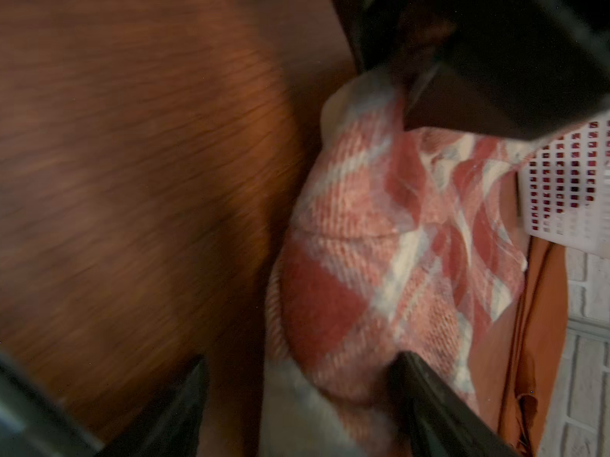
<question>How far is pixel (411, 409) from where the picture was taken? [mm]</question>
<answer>87 millimetres</answer>
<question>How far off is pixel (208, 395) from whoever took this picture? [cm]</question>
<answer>9.9 centimetres</answer>
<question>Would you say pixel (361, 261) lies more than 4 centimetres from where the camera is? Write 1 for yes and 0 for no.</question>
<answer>1</answer>
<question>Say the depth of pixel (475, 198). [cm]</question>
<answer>18.8 centimetres</answer>
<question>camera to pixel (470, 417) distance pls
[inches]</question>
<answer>2.5 inches</answer>
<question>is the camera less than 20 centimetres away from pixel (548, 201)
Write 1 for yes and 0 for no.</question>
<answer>0</answer>
